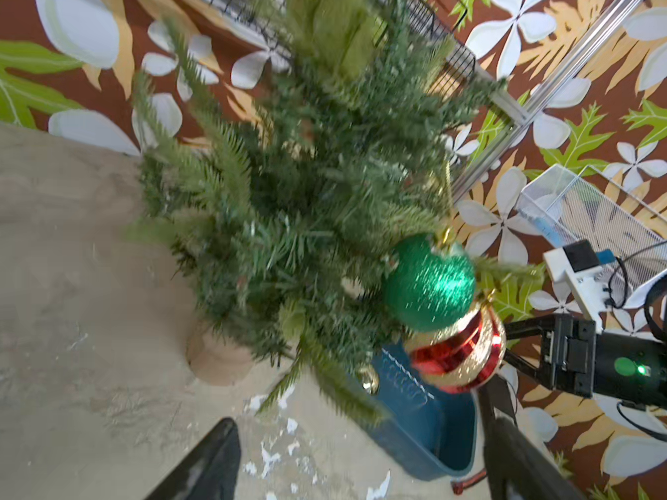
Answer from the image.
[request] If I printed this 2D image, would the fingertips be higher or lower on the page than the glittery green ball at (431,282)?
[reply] lower
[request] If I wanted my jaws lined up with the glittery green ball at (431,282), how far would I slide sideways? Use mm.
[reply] right: 37 millimeters
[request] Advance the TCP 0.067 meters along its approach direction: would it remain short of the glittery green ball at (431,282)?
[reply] yep
